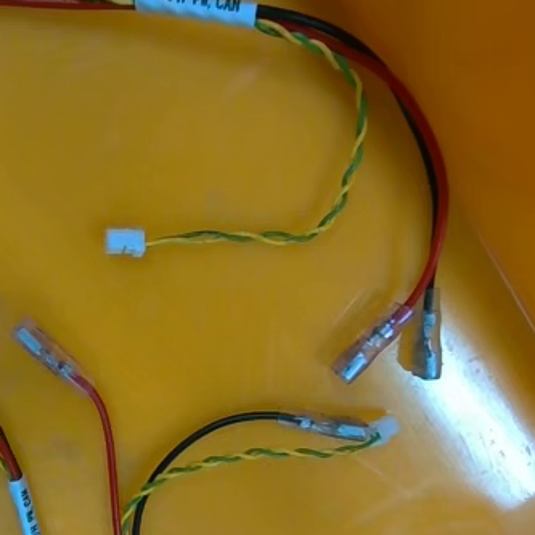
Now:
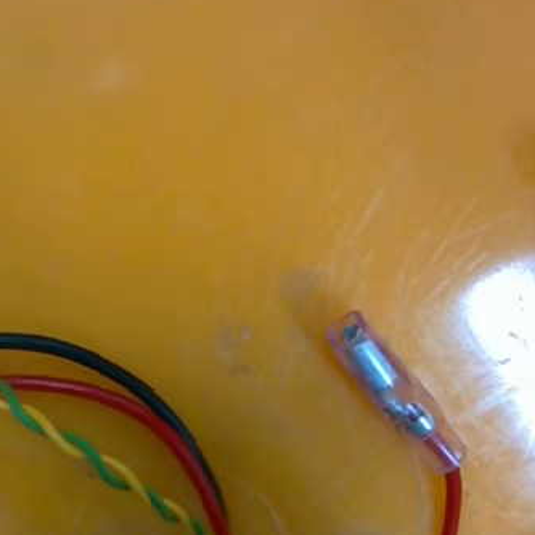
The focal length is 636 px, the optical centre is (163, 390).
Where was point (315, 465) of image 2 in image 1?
[29, 402]
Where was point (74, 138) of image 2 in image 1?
out of view
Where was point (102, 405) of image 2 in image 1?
out of view
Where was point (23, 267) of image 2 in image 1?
out of view
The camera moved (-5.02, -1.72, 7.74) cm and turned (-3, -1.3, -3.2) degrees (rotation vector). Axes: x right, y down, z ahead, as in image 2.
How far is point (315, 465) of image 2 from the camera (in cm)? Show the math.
Same point in image 1: (29, 402)
Lens distortion: small
With the camera's turn undone = (29, 402) rotated by (3, 1.3, 3.2) degrees = (44, 362)
Shift in x = 44 - 315 = -271 px
Pixels from centre = 44 - 163 = -119 px
Depth = (focal length · move right - pixels from centre · move ahead) / shift = (636 · (-5.02) - (-119) · 7.74) / (-271) = (-3192.72 - (-921.06)) / (-271) = -2271.66 / (-271) = 8.4 cm
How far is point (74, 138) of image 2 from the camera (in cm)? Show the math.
Same point in image 1: out of view, so can't triangulate
Depth by eye ≈ 7.0 cm
